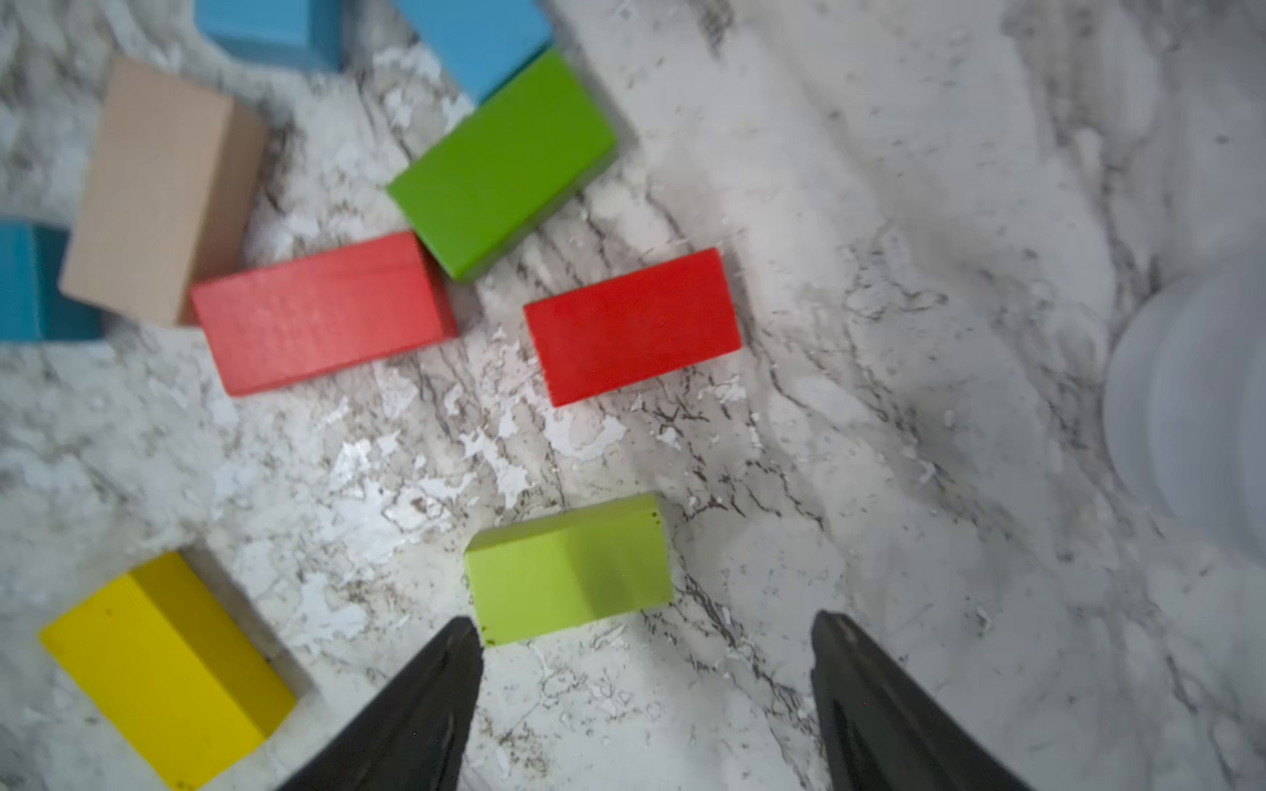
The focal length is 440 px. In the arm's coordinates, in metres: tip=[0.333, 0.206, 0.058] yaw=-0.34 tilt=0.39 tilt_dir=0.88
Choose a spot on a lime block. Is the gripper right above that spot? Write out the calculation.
Lime block: at (569, 569)
Going straight down, the gripper lands at: (619, 555)
Gap right in the image ~ -0.015 m
Gap up in the image ~ -0.004 m
Image right, in the arm's axes = (cos(yaw), sin(yaw)) = (cos(-0.34), sin(-0.34)) = (0.943, -0.333)
Image up, in the arm's axes = (-sin(yaw), cos(yaw)) = (0.333, 0.943)
Move = gap right * image right + gap up * image up = -0.015 * (0.943, -0.333) + (-0.004) * (0.333, 0.943) = (-0.015, 0.001) m
Goal = tip + move = (0.333, 0.206) + (-0.015, 0.001) = (0.318, 0.207) m
Length of the move = sqrt((-0.015)**2 + 0.001**2) = 0.015 m
Lined up (within 0.02 m)? 0.015 < 0.02, so yes
